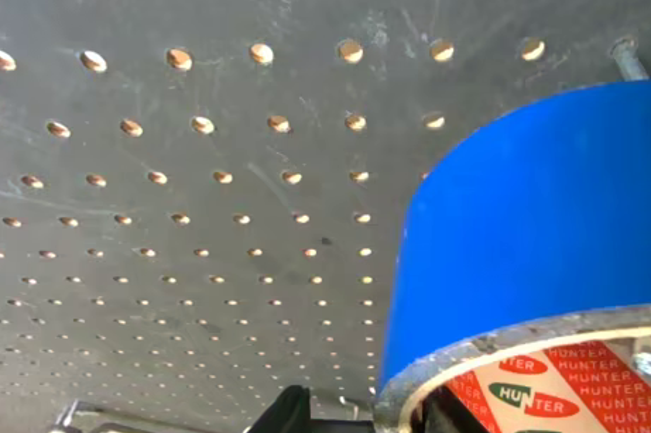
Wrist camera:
Operator: vertical distance from gripper axis to the metal peg located at (624, 55) (tool frame), in m?
Robot: 0.065 up
Operator: Compute the lateral displacement of the metal peg located at (624, 55) from the center of the fingertips. I need it in m.
Robot: 0.050 right
Operator: How far is it, along the gripper's heading, from the fingertips to the metal peg located at (624, 55), in m?
Robot: 0.025
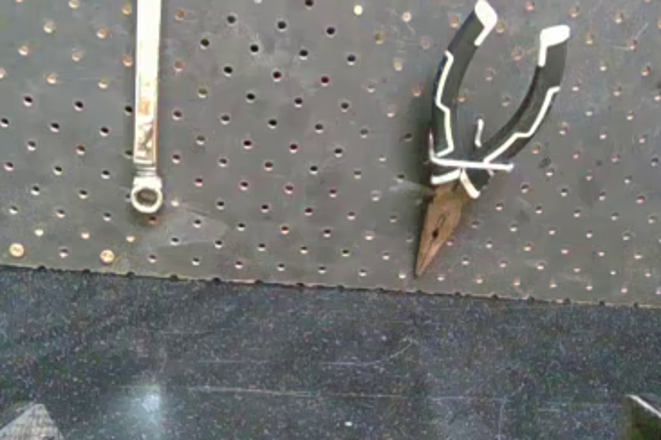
Operator: vertical distance from gripper axis to the wrench located at (147, 56) (tool frame), in m?
Robot: 0.015 up
Operator: Compute the lateral displacement of the wrench located at (147, 56) from the center of the fingertips. I need it in m.
Robot: 0.104 left
Operator: How far is it, along the gripper's heading, from the fingertips to the wrench located at (147, 56), in m?
Robot: 0.228
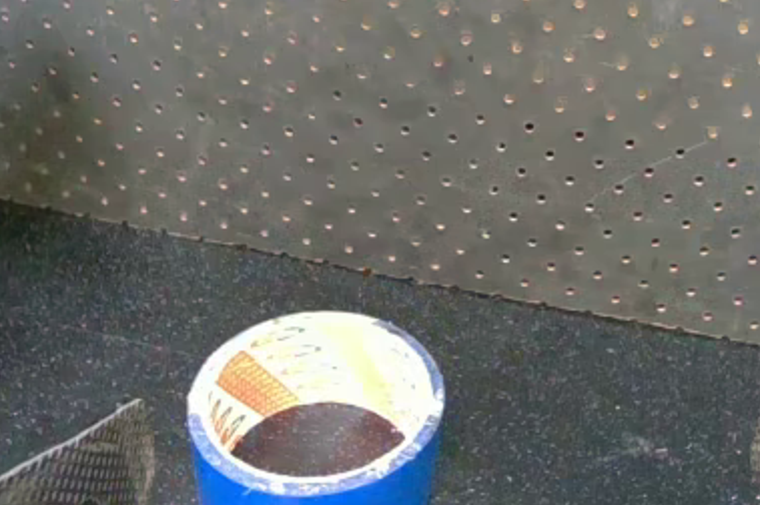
Operator: vertical distance from gripper axis to the blue tape roll located at (315, 427) (tool frame), in m?
Robot: 0.144 down
Operator: Compute the lateral displacement of the blue tape roll located at (315, 427) from the center of the fingertips. I need it in m.
Robot: 0.062 left
Operator: How far is it, along the gripper's heading, from the fingertips to the blue tape roll located at (315, 427), in m?
Robot: 0.128
